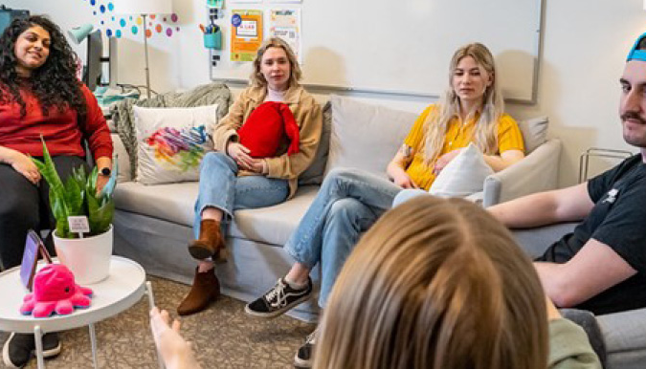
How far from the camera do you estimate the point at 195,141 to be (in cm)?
340

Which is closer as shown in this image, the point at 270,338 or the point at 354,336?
the point at 354,336

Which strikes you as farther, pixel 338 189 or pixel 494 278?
pixel 338 189

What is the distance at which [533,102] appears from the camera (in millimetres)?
2999

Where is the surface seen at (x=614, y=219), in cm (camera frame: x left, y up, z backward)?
(-66, -8, -155)

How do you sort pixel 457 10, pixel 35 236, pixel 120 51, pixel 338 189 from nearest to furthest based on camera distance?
pixel 35 236
pixel 338 189
pixel 457 10
pixel 120 51

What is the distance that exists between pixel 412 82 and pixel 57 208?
1834 millimetres

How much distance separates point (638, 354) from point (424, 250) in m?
0.84

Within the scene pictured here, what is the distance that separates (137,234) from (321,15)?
142 cm

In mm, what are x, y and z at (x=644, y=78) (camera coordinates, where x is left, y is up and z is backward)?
(-753, 248, -1602)

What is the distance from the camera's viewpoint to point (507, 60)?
3001 millimetres

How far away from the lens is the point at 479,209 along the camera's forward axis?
0.71 meters

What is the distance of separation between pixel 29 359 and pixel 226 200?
0.96 m

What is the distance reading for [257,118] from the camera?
318cm

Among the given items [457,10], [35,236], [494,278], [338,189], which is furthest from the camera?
[457,10]

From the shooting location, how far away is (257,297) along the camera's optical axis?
9.51 feet

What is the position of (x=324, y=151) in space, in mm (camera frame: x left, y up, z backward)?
(-10, 162, -3391)

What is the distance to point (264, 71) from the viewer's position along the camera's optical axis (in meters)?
3.27

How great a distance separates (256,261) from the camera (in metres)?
2.95

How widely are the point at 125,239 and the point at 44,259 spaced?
1299 mm

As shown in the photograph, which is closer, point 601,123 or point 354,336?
point 354,336

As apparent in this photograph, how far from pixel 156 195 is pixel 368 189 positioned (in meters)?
1.15

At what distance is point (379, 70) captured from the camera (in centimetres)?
337
